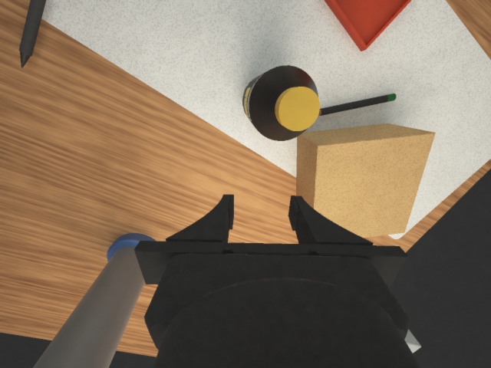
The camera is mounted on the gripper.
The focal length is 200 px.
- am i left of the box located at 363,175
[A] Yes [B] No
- [A] Yes
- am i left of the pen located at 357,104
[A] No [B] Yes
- [B] Yes
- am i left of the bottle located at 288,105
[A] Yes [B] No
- [A] Yes
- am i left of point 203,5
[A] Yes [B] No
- [B] No
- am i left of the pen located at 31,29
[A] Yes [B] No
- [B] No
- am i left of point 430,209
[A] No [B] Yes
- [B] Yes
